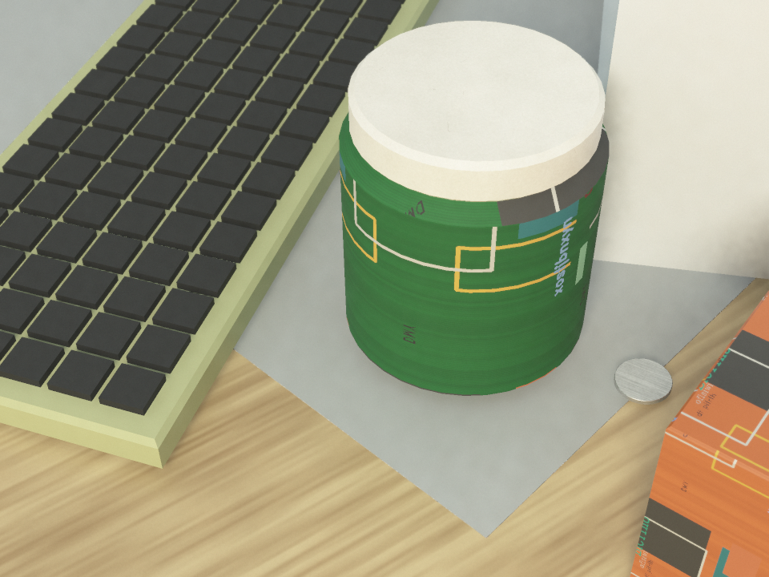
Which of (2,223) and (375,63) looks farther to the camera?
(2,223)

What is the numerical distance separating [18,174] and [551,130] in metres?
0.230

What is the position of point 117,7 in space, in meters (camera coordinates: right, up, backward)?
(-0.132, 0.139, -0.592)

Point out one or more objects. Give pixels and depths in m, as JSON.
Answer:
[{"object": "jar", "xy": [471, 204], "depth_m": 0.349}]

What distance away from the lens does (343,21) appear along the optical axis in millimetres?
550

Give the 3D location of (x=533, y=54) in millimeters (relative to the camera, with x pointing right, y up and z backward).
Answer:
(47, 74, -378)

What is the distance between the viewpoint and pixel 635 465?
38.7 centimetres

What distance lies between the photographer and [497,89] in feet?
1.194

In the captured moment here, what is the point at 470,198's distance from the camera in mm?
345

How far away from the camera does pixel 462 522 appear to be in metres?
0.372

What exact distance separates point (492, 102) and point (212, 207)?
0.457ft

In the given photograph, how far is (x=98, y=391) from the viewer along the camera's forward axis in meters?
0.392

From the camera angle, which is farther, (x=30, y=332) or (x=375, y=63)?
(x=30, y=332)

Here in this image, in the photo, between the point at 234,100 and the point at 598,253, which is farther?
the point at 234,100

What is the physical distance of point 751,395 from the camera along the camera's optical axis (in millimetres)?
312

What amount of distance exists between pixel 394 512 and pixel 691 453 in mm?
106

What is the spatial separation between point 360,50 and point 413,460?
21.7 centimetres

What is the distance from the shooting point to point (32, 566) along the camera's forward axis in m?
0.362
